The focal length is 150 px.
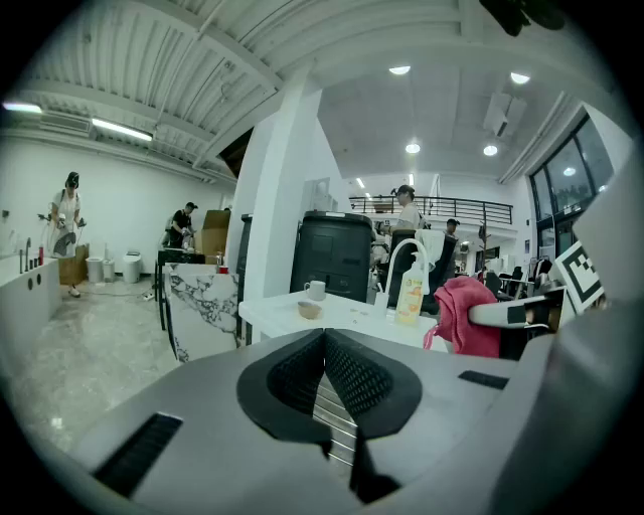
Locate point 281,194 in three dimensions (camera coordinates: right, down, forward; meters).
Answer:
(-0.263, -0.402, 0.924)

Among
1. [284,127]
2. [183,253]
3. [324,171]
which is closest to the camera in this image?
[284,127]

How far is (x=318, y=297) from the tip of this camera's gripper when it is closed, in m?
0.736

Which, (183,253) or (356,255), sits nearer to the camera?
(356,255)

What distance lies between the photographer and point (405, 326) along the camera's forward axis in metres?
0.555

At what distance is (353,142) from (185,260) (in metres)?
5.648

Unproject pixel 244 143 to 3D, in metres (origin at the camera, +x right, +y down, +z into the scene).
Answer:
(-1.416, -2.065, 2.206)

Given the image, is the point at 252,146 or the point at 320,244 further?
the point at 252,146

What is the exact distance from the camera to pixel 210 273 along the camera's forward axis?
1170 millimetres

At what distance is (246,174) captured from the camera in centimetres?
167.5

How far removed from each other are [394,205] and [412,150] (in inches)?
86.38

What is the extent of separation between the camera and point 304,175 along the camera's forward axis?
3.517 ft

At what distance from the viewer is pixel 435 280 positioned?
42.92 inches

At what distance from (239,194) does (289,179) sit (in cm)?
109.1

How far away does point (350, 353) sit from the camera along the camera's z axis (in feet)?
0.263

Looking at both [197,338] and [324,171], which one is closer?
[197,338]

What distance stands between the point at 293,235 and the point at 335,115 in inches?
176.29

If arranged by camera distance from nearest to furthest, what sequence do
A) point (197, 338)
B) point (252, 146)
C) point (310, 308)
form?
1. point (310, 308)
2. point (197, 338)
3. point (252, 146)

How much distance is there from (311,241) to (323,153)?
114.40 inches

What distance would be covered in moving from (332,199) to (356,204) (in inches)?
134.14

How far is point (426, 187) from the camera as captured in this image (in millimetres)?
5176

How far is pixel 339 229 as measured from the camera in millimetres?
1086

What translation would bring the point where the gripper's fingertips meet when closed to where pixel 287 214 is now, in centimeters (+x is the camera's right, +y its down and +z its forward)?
(-24.3, -33.8, 88.5)

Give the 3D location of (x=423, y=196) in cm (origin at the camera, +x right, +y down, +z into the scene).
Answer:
(412.6, -246.0, 531.3)

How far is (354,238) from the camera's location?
1072 millimetres

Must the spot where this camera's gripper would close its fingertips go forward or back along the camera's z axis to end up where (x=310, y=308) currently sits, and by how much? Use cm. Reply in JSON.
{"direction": "forward", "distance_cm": 46.4}

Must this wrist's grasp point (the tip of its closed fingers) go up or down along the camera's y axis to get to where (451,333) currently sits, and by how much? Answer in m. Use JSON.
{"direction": "down", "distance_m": 0.054}
